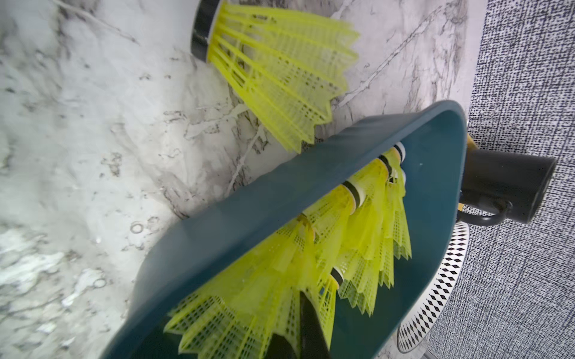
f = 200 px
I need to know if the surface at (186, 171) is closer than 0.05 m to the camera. nope
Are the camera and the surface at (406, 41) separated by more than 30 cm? nope
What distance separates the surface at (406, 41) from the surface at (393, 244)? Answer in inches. about 6.6 in
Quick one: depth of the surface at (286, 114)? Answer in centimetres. about 8.7 cm
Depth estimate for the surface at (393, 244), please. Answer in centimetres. about 16.3 cm
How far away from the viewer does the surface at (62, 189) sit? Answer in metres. about 0.084 m
